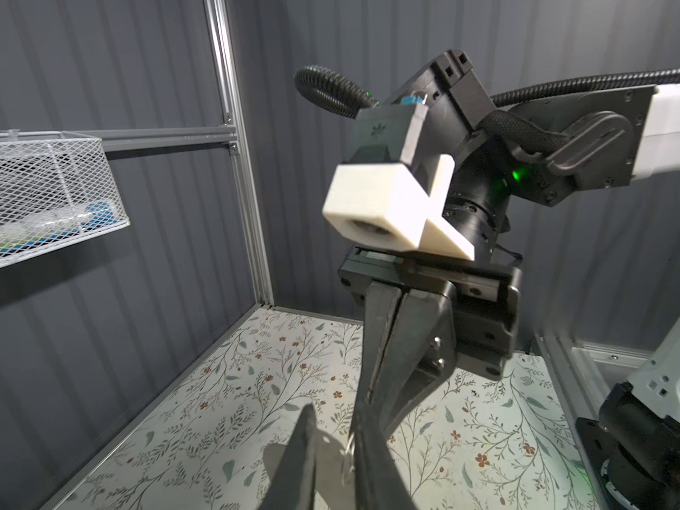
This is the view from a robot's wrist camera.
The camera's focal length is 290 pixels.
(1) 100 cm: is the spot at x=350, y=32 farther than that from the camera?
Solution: No
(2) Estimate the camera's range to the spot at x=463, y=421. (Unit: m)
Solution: 0.490
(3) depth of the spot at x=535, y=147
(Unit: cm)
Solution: 18.7
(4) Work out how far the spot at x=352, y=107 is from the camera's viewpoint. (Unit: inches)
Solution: 5.4
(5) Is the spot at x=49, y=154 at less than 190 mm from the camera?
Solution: No
